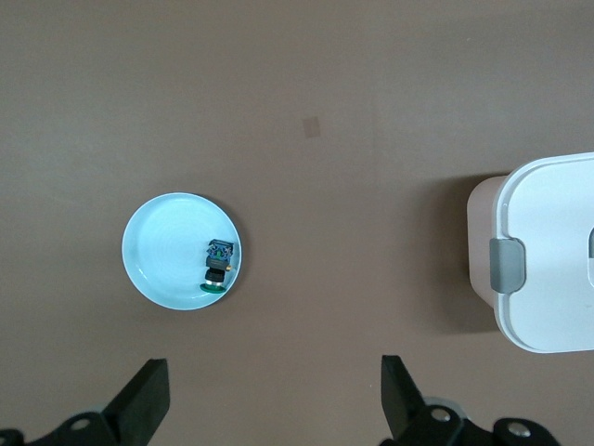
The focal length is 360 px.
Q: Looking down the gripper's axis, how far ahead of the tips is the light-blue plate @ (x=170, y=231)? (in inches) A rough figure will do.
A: About 16in.
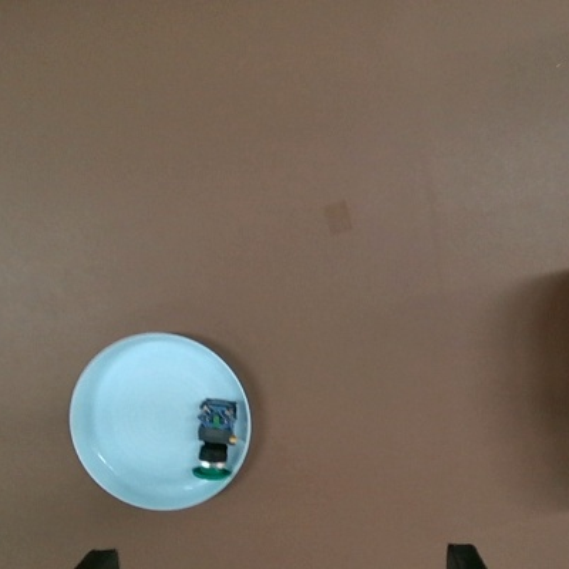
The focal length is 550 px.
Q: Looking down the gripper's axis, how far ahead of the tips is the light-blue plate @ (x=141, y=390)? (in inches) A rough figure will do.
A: About 16in.
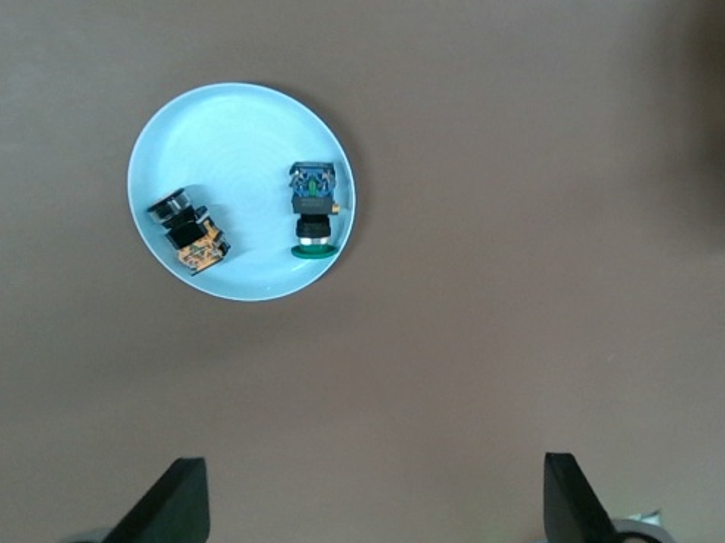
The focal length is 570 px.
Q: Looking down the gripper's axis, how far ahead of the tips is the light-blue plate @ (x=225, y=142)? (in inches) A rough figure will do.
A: About 13in.
